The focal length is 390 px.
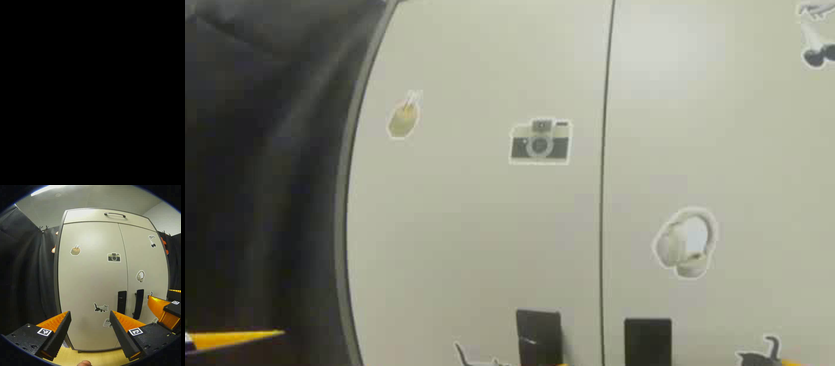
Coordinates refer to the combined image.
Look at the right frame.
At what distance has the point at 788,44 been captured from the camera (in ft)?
0.59

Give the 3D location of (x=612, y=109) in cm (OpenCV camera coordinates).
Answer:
(6.0, -5.0, 22.1)

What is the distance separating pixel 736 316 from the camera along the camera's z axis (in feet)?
0.55

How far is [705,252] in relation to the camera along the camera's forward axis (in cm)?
18.3

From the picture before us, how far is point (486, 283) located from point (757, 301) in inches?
6.49

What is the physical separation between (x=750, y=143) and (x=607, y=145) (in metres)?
0.08

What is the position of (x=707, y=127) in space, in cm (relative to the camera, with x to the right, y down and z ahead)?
(11.0, -3.8, 19.5)

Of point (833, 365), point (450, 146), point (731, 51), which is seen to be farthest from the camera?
point (450, 146)

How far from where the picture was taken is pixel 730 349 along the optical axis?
16.6cm

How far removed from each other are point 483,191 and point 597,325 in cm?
11.6

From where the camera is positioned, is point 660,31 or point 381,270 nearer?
point 660,31

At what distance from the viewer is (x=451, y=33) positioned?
0.973 feet

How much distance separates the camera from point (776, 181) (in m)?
0.17

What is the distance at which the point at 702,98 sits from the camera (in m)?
0.20

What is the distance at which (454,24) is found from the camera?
11.74 inches

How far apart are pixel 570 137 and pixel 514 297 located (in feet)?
0.38

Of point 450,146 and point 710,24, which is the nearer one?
point 710,24
